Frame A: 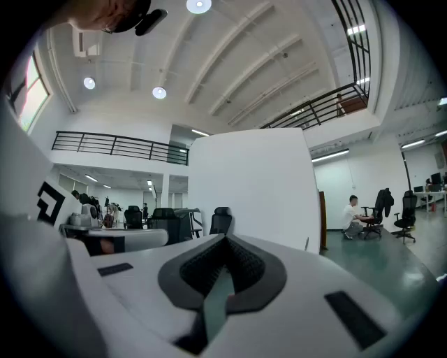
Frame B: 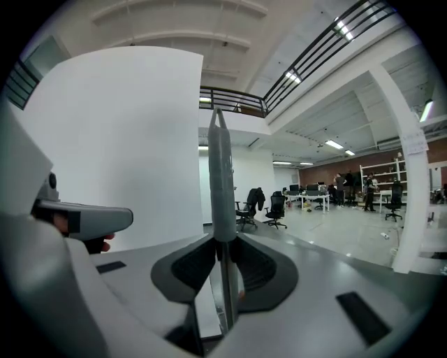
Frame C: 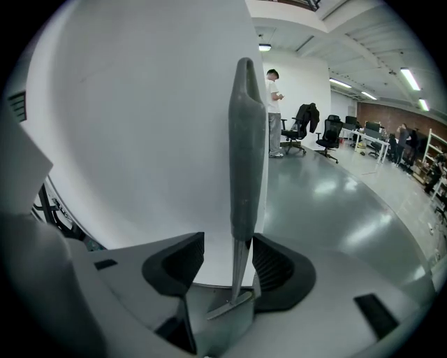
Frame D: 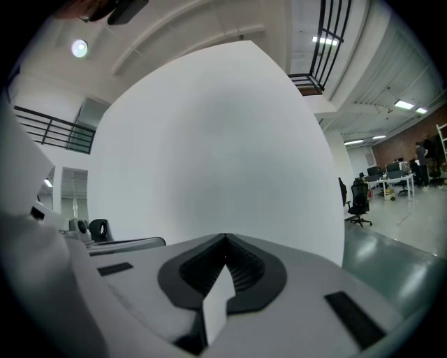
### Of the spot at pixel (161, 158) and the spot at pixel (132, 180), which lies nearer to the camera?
the spot at pixel (161, 158)

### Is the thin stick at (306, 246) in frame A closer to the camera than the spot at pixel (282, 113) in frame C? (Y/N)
Y

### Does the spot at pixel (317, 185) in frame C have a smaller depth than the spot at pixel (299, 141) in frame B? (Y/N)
Y

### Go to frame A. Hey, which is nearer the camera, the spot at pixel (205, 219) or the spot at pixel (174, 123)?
the spot at pixel (205, 219)

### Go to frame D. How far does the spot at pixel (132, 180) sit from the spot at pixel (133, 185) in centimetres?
3 centimetres

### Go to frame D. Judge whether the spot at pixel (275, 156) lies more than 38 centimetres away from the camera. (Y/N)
N

